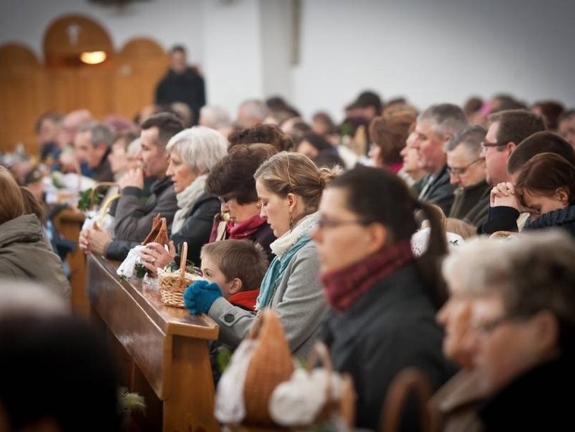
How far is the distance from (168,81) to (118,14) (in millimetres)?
2962

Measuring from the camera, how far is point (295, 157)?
7.06m

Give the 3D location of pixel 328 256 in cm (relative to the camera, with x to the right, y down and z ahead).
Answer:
(10, 10, 471)

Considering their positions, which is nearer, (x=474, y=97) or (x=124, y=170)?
(x=124, y=170)

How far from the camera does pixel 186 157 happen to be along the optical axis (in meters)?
9.62

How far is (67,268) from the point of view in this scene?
453 inches

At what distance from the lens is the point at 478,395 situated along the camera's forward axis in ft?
13.4

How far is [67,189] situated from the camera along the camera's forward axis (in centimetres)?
1318

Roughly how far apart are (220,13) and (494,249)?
19075mm

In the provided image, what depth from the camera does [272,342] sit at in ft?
15.5

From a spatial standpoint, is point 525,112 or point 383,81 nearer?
point 525,112

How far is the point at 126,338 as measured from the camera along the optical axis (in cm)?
809

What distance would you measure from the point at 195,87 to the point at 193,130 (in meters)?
14.3

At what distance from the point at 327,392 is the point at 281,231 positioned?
9.15 feet

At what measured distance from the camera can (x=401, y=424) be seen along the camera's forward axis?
163 inches

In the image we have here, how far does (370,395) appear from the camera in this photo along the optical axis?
4408mm

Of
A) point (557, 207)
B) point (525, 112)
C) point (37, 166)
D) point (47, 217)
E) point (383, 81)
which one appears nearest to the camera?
point (557, 207)

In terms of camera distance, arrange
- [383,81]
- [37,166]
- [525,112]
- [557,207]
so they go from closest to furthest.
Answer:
[557,207]
[525,112]
[37,166]
[383,81]

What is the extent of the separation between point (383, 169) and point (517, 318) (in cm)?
101

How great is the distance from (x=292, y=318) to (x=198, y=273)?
1408 mm

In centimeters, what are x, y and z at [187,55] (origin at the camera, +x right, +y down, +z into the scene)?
(-142, -227, 2614)

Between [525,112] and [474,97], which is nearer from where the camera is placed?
[525,112]

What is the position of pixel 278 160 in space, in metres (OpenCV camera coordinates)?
(-0.03, -0.21, 7.02)
